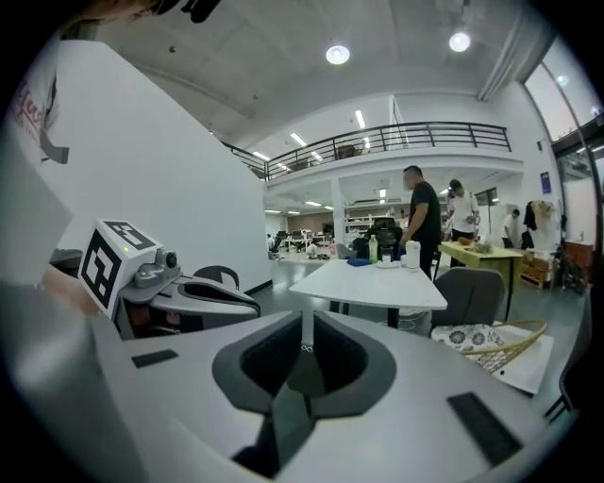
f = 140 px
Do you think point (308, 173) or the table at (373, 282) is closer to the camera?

Depth-wise, of point (308, 173) and the table at (373, 282), the nearer is the table at (373, 282).

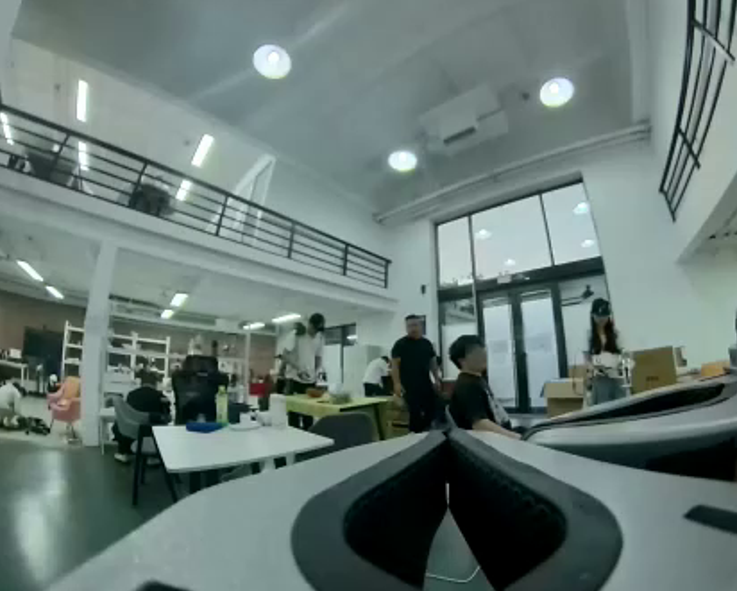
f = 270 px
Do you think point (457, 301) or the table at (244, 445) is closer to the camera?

Depth-wise, of point (457, 301) and the table at (244, 445), the nearer is the table at (244, 445).

